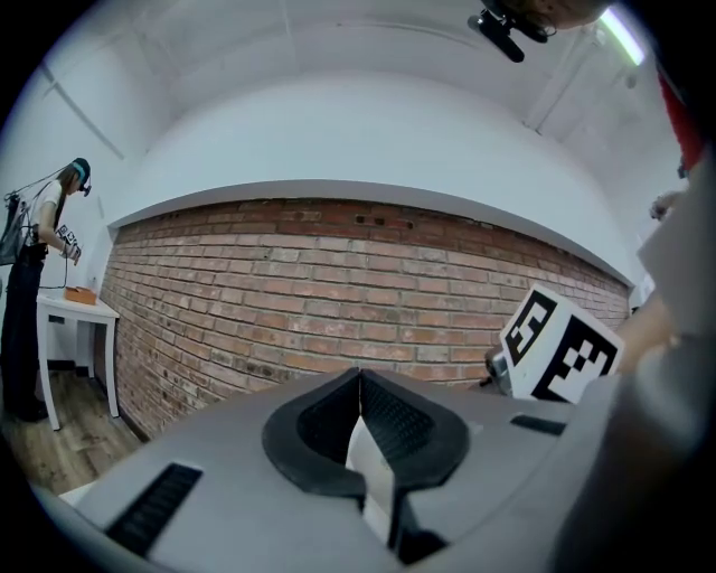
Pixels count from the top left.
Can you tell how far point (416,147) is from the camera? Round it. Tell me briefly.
About 56cm from the camera.
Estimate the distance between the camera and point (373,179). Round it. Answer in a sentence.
That's 51cm.
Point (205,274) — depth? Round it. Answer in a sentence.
Point (205,274) sits about 58cm away.
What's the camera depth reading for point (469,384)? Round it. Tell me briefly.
About 48cm.
